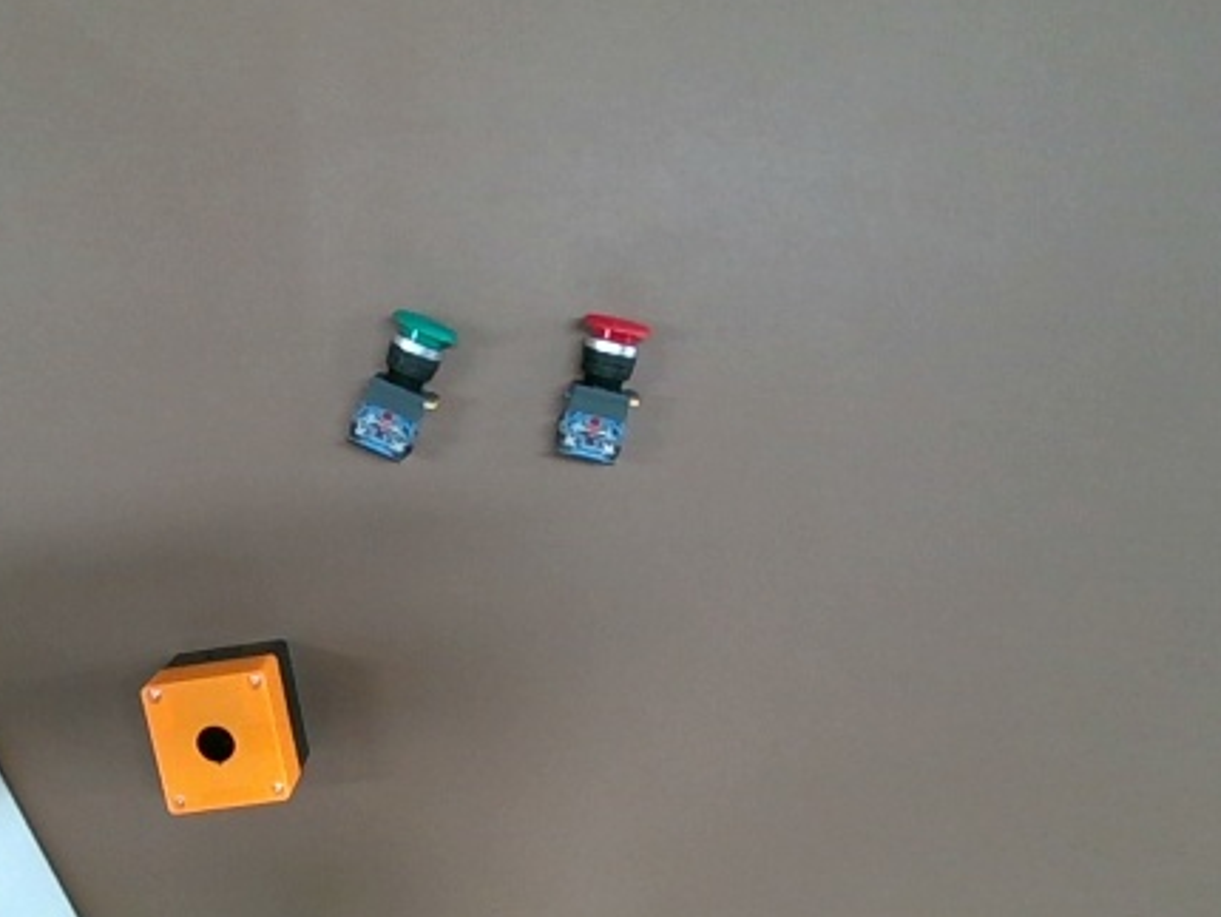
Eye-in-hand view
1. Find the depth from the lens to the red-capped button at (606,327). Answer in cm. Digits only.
59.7
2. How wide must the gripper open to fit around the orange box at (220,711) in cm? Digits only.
8.3
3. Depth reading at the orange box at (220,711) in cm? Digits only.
61.6
